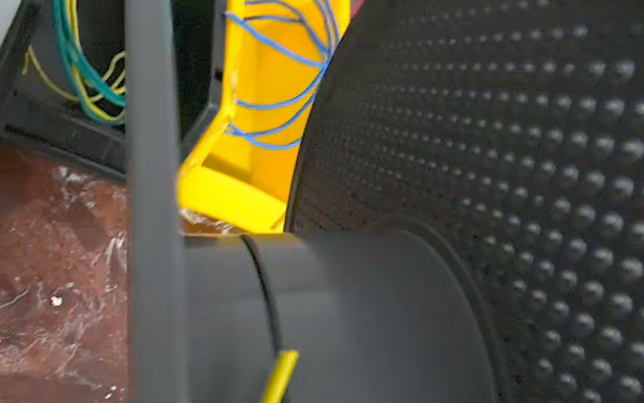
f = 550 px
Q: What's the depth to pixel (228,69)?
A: approximately 0.323m
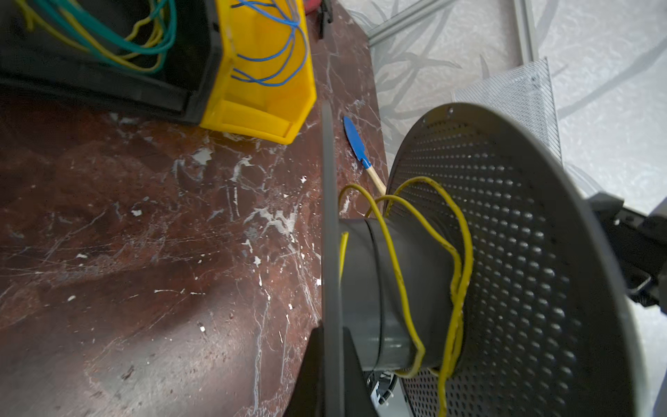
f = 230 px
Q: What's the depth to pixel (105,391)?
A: approximately 0.164m
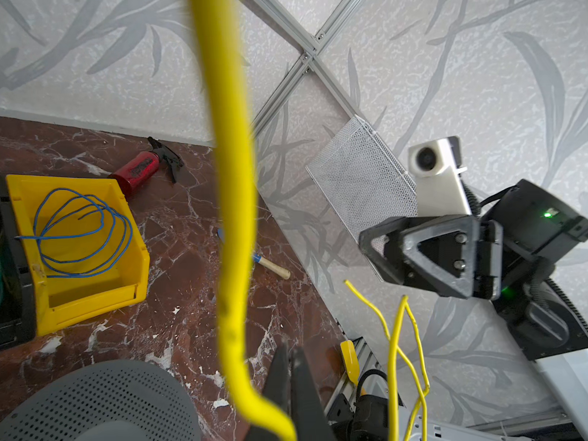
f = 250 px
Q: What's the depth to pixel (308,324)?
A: approximately 0.637m
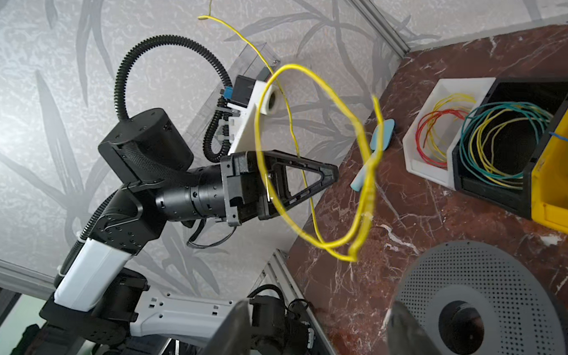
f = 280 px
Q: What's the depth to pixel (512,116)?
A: approximately 0.421m
